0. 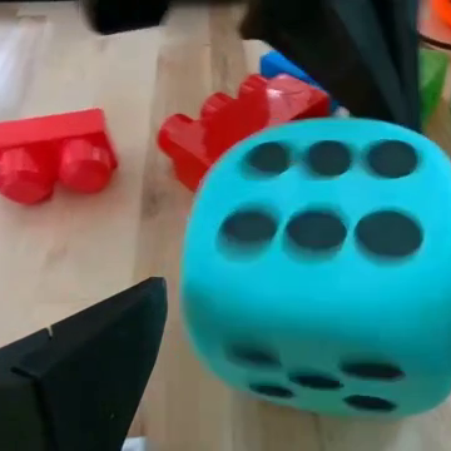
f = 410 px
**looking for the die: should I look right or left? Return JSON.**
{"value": "right"}

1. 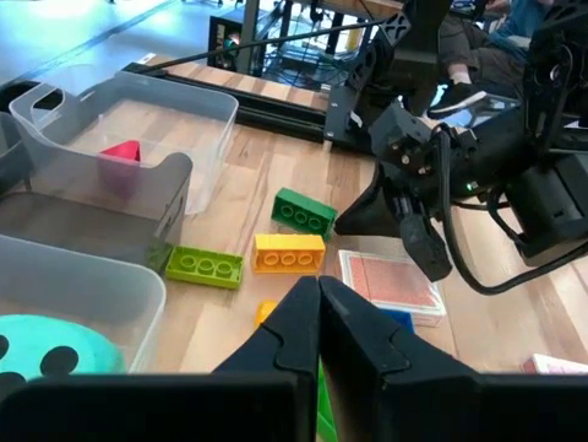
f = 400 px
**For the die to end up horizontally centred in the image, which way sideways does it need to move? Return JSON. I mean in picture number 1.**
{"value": "right"}

